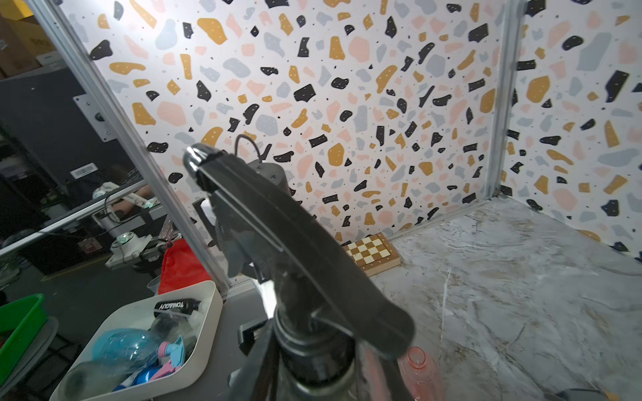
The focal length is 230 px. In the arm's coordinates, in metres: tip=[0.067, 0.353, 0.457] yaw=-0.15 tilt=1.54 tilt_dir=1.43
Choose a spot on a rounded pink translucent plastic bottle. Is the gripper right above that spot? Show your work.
Rounded pink translucent plastic bottle: at (418, 366)
Spot straight below the gripper: below the image
Offset right in the image ≈ 0.073 m
Offset up in the image ≈ 0.134 m
Image right, in the arm's axes = (cos(yaw), sin(yaw)) = (cos(-0.15), sin(-0.15)) = (0.989, -0.149)
Image up, in the arm's axes = (-sin(yaw), cos(yaw)) = (0.149, 0.989)
Move = offset right × image right + offset up × image up = 0.073 × (0.989, -0.149) + 0.134 × (0.149, 0.989) = (0.092, 0.122) m
Target = tip + move = (0.067, 0.353) + (0.092, 0.122) = (0.159, 0.475) m
Distance to move = √(0.092² + 0.122²) = 0.153 m
Lined up (within 0.02 m)? 0.153 ≥ 0.02, so no
